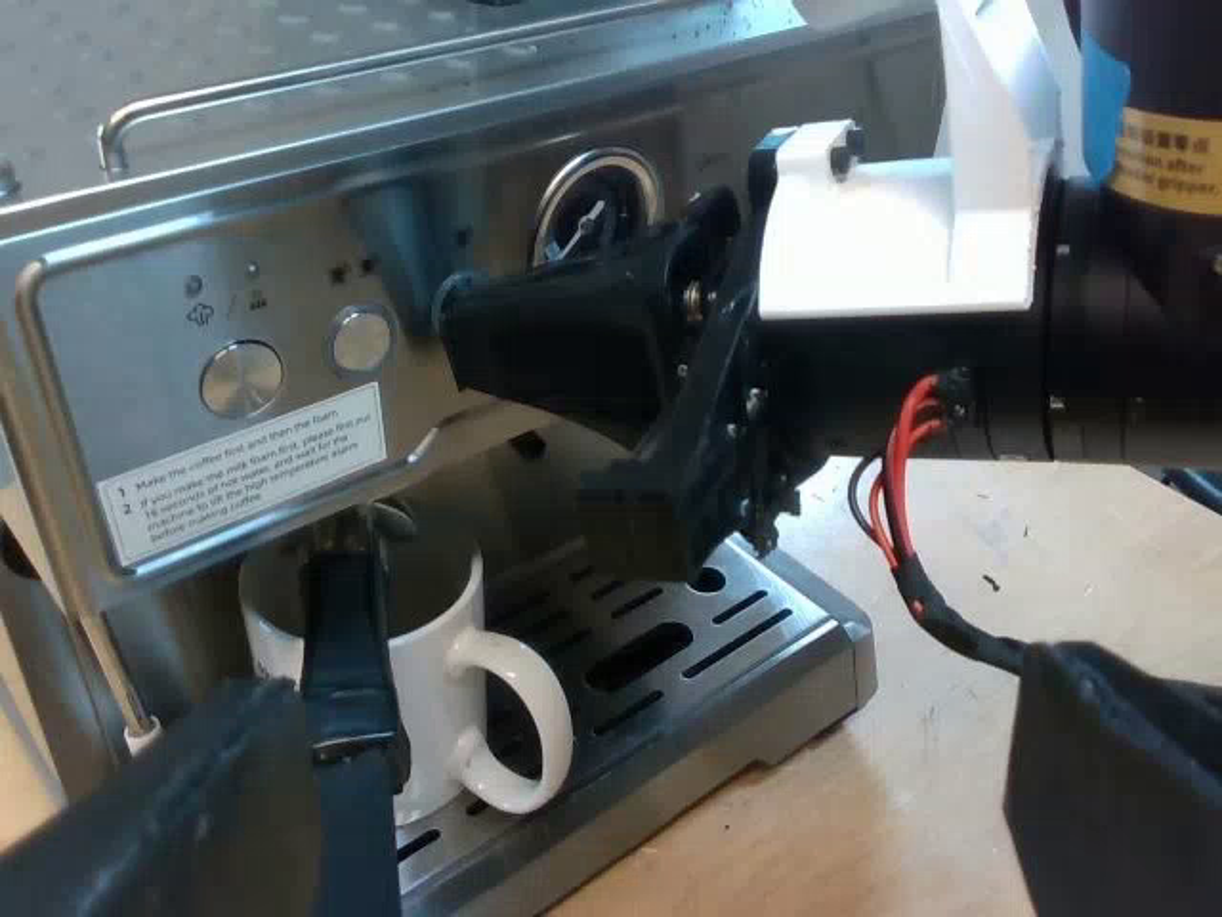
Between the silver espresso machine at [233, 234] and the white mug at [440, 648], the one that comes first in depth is the silver espresso machine.
